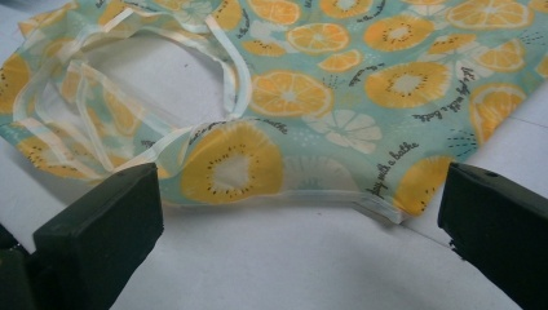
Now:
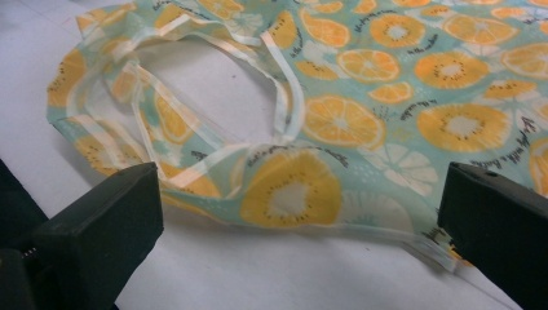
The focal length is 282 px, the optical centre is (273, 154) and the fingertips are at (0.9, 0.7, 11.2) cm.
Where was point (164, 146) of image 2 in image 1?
[118, 141]
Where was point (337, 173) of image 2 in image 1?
[276, 141]
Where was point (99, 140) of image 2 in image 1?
[43, 140]
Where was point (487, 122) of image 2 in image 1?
[430, 76]
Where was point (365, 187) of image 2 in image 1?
[305, 151]
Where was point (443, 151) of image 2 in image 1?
[388, 110]
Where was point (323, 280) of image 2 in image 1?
[277, 249]
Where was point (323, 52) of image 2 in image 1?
[272, 30]
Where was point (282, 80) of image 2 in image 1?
[229, 62]
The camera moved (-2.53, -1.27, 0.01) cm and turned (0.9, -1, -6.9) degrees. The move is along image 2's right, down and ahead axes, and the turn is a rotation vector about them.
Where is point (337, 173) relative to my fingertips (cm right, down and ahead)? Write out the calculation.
Match in image 1: (276, 141)
Lens distortion: small
With the camera's turn undone = (276, 141) rotated by (-0.9, 1, 6.9) degrees = (282, 146)
Disparity in x = 282 − 337 = -55 px
Pixels from centre = 282 − 273 = 9 px
Depth = (focal length × move right − pixels from centre × move ahead) / disparity = (282 × (-2.53) − 9 × 0.01) / (-55) = (-713.46 − 0.09) / (-55) = -713.55 / (-55) = 13.0 cm
Right of the camera = (x − centre x) × depth / focal length = (337 − 273) × 13.0 / 282 = 3.0 cm
Down from the camera = (y − centre y) × depth / focal length = (173 − 154) × 13.0 / 282 = 0.9 cm
From the fingertips = (right, down, depth) − fingertips = (3.0, 0.9, 13.0) − (0.9, 0.7, 11.2) = (2.1, 0.2, 1.8) cm
Between the fingers? no
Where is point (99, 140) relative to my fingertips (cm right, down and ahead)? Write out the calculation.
Match in image 1: (43, 140)
Lens distortion: small
With the camera's turn undone = (43, 140) rotated by (-0.9, 1, 6.9) degrees = (54, 118)
Disparity in x = 54 − 99 = -45 px
Pixels from centre = 54 − 273 = -219 px
Depth = (focal length × move right − pixels from centre × move ahead) / disparity = (282 × (-2.53) − (-219) × 0.01) / (-45) = (-713.46 − (-2.19)) / (-45) = -711.27 / (-45) = 15.8 cm
Right of the camera ≈ -9.9 cm
Down from the camera ≈ -0.8 cm
From the fingertips = (right, down, depth) − fingertips = (-9.9, -0.8, 15.8) − (0.9, 0.7, 11.2) = (-10.8, -1.5, 4.6) cm
Between the fingers? no
